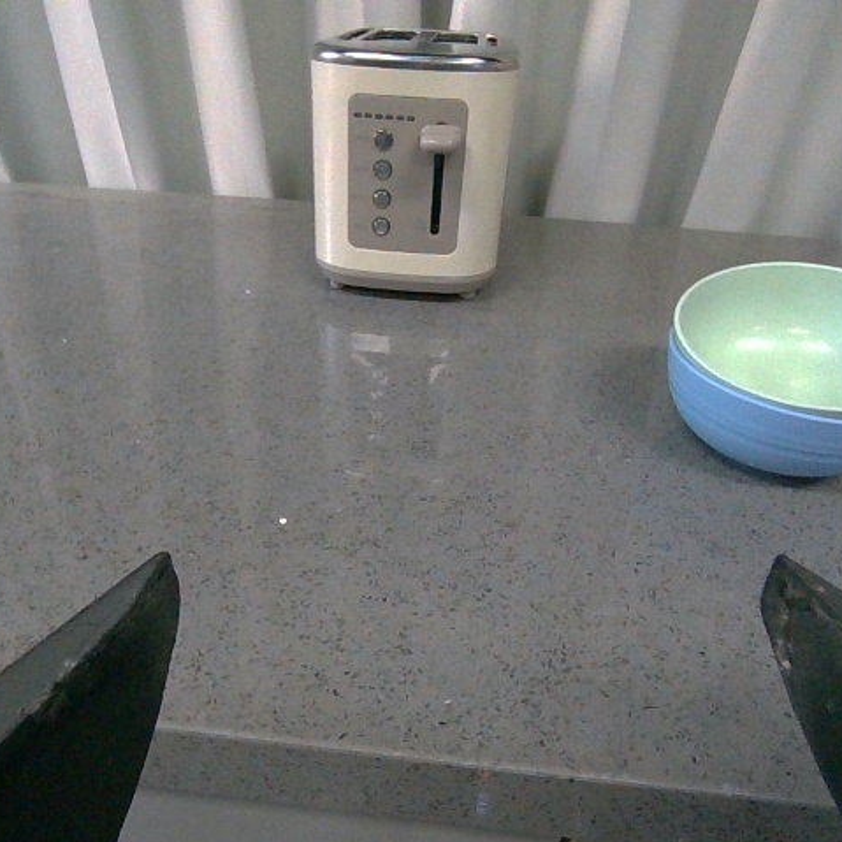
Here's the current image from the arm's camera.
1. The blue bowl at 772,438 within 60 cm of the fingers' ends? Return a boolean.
True
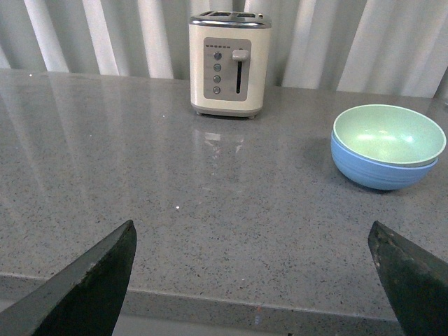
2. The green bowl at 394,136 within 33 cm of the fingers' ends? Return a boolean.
False
